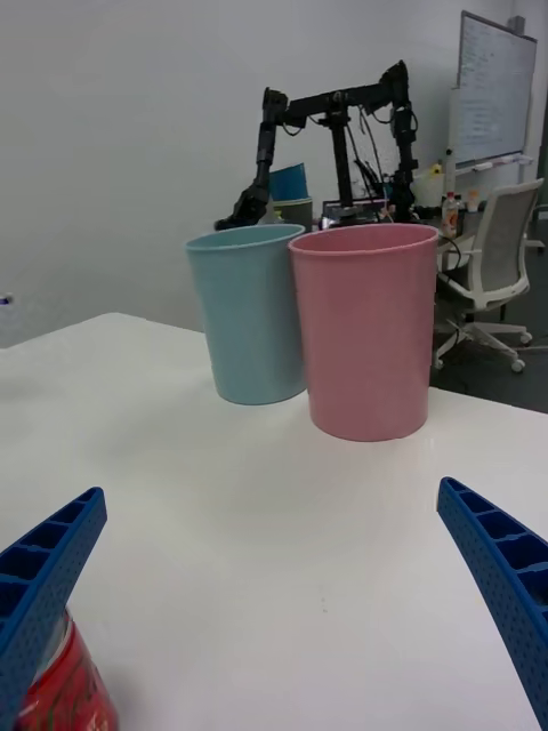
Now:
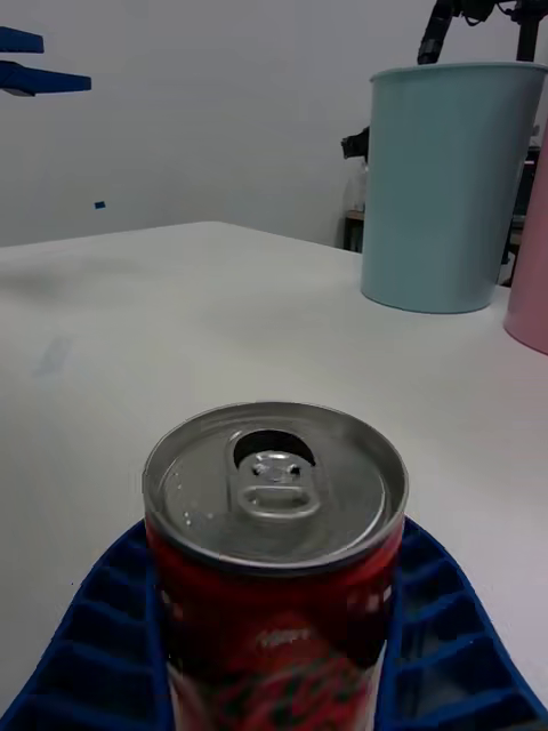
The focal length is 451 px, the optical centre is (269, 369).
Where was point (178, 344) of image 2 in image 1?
[66, 472]
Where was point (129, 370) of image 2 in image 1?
[27, 506]
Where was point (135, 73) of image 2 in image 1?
[21, 178]
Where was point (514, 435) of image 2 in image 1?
[278, 514]
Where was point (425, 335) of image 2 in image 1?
[250, 429]
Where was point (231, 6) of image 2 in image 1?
[103, 105]
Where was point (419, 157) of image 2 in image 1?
[224, 302]
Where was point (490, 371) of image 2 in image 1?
[283, 459]
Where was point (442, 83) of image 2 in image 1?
[224, 258]
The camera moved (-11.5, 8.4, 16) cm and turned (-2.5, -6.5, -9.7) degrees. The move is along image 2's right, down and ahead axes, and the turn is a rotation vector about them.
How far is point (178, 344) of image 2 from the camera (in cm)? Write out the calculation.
In image 1: (66, 472)
Lens distortion: small
Without the rotation = (66, 472) rotated by (2.5, 6.5, 9.7) degrees = (114, 418)
Parallax in y = 418 - 344 = 74 px
Pixels from centre = 418 - 369 = 49 px
Depth = (focal length * move down - pixels from centre * move ahead) / parallax = (451 * 8.4 - 49 * 16) / 74 = (3788.4 - 784) / 74 = 3004.4 / 74 = 40.6 cm
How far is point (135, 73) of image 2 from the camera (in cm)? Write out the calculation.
In image 1: (21, 178)
Lens distortion: small
Without the rotation = (21, 178) rotated by (2.5, 6.5, 9.7) degrees = (115, 131)
Parallax in y = 131 - 73 = 58 px
Pixels from centre = 131 - 369 = -238 px
Depth = (focal length * move down - pixels from centre * move ahead) / parallax = (451 * 8.4 - (-238) * 16) / 58 = (3788.4 - (-3808)) / 58 = 7596.4 / 58 = 131.0 cm
